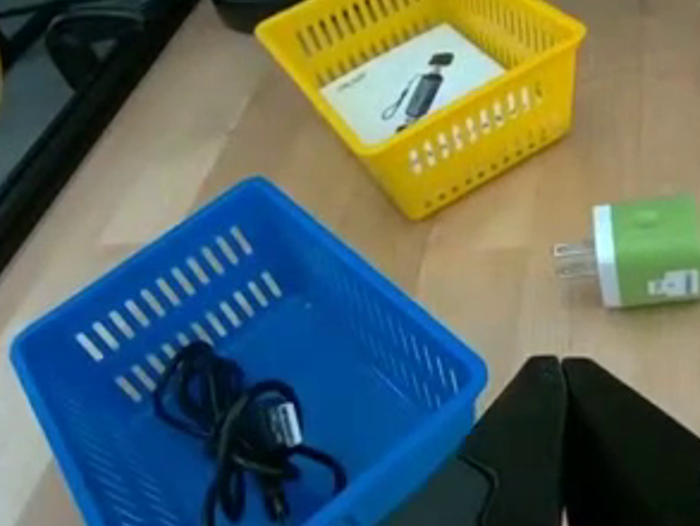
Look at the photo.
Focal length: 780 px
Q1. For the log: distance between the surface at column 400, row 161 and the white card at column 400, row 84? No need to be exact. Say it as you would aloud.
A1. Four inches.

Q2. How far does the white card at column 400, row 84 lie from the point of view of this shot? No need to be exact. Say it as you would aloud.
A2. Sixteen inches.

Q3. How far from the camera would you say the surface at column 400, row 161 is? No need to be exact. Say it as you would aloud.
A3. Thirteen inches.

